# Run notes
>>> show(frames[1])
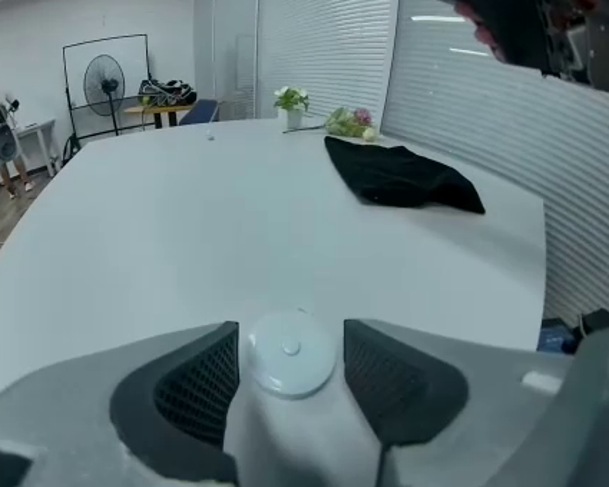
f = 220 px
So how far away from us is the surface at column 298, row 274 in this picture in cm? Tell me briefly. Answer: Looks like 18.2cm.
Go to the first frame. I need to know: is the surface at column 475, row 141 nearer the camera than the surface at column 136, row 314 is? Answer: No.
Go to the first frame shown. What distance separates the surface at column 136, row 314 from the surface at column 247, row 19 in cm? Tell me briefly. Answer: Somewhere around 205.1cm.
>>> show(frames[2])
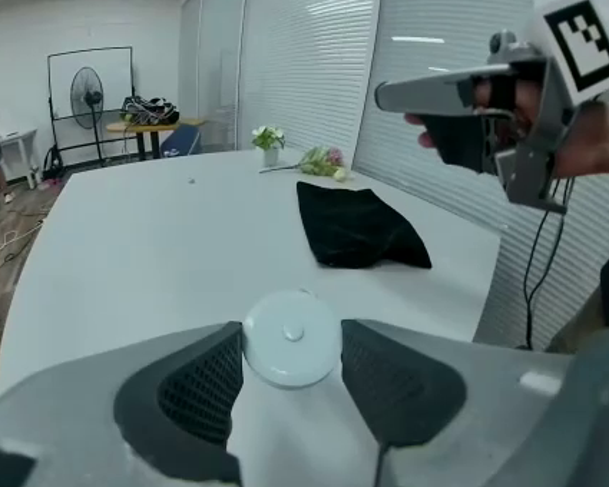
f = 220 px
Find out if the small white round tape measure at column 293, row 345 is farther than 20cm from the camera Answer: No.
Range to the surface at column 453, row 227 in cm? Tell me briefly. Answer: Roughly 54.4cm from the viewpoint.
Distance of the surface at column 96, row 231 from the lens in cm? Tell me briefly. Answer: Approximately 32.8cm.
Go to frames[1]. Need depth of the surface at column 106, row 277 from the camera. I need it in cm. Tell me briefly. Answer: The surface at column 106, row 277 sits about 14.8cm away.
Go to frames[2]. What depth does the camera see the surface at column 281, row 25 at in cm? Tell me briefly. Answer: It's about 84.9cm away.
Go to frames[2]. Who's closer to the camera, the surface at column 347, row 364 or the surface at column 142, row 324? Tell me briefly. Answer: Closer: the surface at column 347, row 364
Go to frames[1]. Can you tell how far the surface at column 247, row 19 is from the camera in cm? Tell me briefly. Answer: Somewhere near 111.8cm.
